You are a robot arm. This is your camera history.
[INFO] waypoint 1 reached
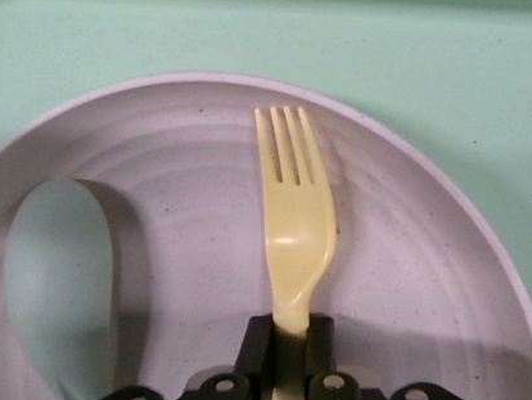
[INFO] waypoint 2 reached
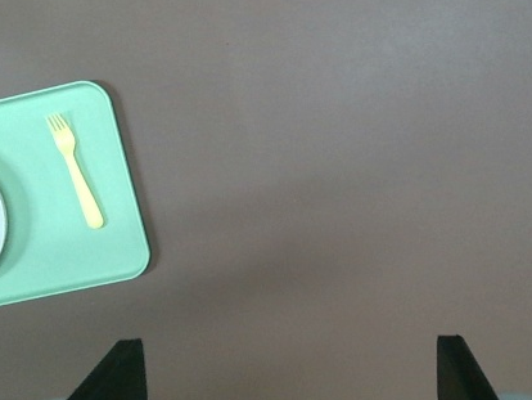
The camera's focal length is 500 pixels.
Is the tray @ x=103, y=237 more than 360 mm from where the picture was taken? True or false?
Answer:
True
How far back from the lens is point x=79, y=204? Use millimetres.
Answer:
The camera is 689 mm from point x=79, y=204.
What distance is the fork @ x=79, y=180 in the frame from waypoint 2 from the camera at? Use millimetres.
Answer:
682 mm or so.
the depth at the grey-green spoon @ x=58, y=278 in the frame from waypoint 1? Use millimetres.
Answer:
It's roughly 159 mm from the lens.
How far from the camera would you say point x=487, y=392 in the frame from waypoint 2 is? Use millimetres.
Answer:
114 mm.
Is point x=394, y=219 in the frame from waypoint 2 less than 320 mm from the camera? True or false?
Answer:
False
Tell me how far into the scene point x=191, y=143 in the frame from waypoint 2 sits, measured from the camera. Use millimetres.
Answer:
Roughly 653 mm.
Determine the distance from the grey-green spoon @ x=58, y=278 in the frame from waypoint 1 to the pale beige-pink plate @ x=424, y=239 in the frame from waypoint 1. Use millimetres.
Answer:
About 111 mm, straight-line.
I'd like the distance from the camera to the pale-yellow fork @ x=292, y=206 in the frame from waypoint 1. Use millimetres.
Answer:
Estimated at 148 mm.
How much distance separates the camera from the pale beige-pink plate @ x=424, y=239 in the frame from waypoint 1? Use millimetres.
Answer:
149 mm or so.
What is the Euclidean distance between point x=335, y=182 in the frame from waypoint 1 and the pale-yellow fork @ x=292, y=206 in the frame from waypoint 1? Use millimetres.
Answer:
About 16 mm apart.
